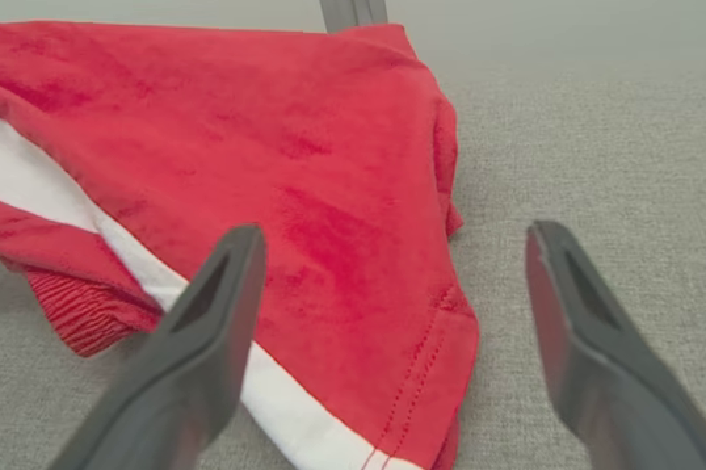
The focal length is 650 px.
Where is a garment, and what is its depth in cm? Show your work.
Position in the image: (92, 142)
Edge pixels: (76, 349), (278, 33)
Apparent span = sqrt((278 - 76)^2 + (349 - 33)^2) = 375 px
True span ≈ 15.1 cm
Depth = focal length * true span / apparent span = 650 * 15.1 / 375 = 26.2 cm
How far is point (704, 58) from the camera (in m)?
0.39
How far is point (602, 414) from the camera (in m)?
0.07
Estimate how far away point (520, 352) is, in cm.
21.0
